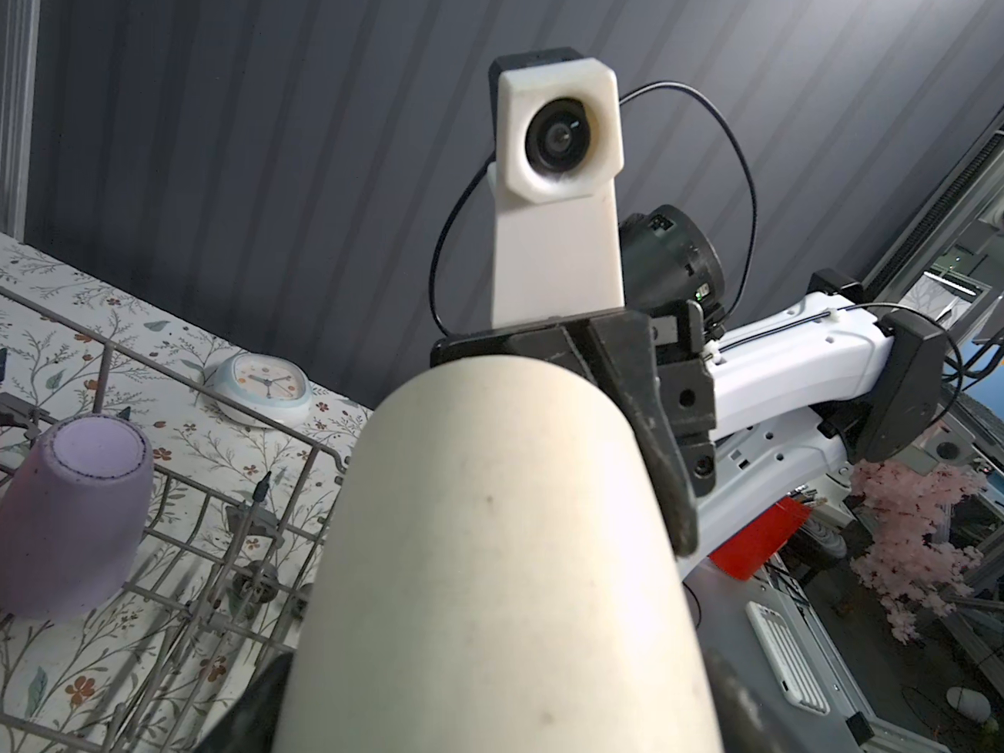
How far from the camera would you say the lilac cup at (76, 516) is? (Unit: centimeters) 28.3 centimeters
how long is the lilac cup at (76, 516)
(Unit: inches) 4.8 inches
